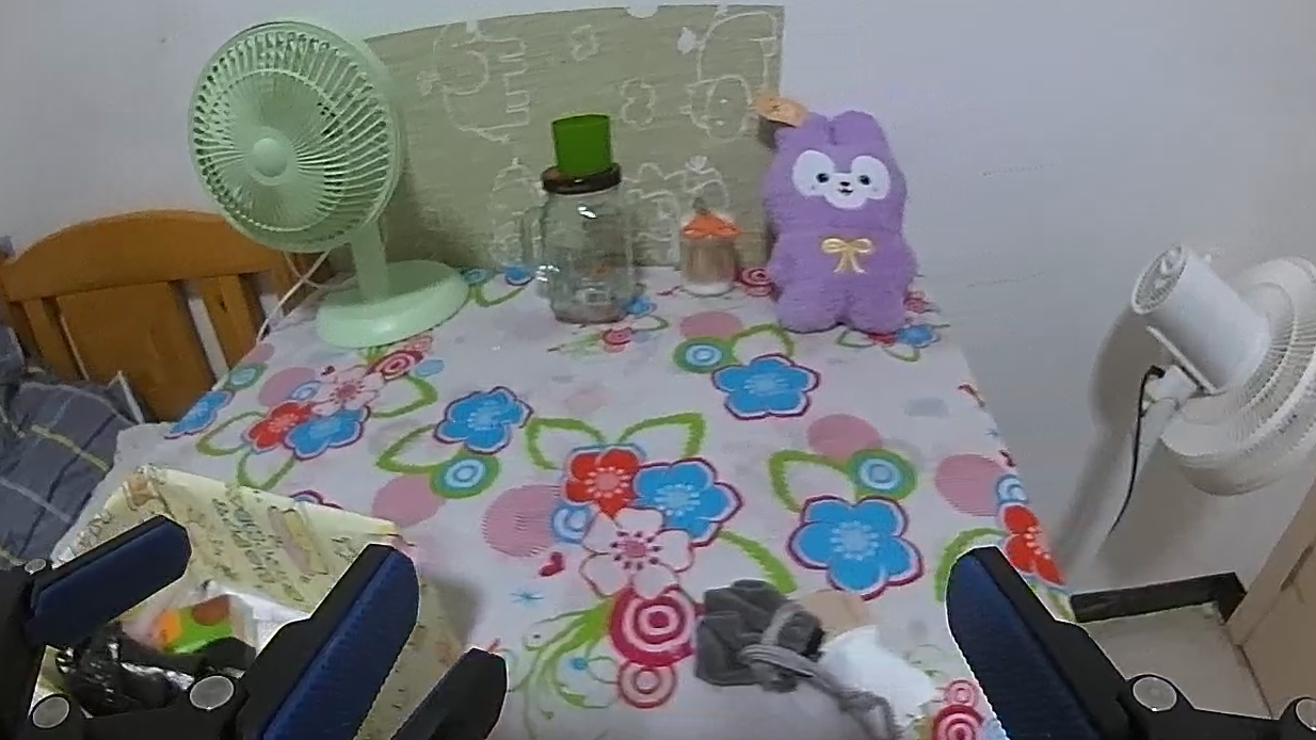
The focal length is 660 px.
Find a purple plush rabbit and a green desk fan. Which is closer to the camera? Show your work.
Purple plush rabbit: at (843, 264), depth ≈ 55.3 cm
Green desk fan: at (298, 144), depth ≈ 44.0 cm
Compare the depths: 44.0 < 55.3
Answer: green desk fan
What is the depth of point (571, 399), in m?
0.503
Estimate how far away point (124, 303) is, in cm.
76.5
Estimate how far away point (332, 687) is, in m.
0.078
